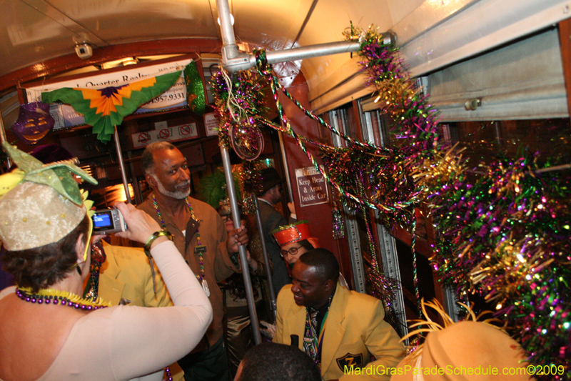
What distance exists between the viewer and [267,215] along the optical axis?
391 centimetres

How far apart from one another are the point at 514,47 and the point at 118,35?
3758 mm

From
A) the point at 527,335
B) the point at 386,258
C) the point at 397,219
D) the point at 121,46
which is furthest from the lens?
the point at 121,46

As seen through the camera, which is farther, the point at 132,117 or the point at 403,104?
the point at 132,117

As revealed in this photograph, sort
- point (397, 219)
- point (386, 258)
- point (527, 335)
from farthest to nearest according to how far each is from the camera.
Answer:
1. point (386, 258)
2. point (397, 219)
3. point (527, 335)

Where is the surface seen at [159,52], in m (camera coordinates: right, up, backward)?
(-1.41, 1.54, -4.04)

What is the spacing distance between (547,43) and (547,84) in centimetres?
11

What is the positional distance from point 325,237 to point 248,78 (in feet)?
9.02

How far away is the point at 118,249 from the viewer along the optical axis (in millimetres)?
1979

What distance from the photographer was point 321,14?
250 cm

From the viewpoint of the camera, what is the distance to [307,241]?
3.08m

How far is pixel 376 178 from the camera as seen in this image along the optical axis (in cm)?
174

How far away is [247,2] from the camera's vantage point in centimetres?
292

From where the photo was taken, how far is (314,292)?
224 centimetres

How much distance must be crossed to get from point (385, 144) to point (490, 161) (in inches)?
55.1

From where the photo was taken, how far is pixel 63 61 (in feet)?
12.9

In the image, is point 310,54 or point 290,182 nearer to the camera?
point 310,54

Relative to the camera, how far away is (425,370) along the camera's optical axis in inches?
45.1

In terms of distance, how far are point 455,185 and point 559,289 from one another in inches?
13.5

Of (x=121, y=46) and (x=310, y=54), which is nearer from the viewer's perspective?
(x=310, y=54)

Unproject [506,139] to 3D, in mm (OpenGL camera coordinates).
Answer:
(727, 169, -1190)

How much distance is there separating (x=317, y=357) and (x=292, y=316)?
30 centimetres

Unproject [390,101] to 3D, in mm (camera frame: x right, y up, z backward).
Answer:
(371, 317, -1283)
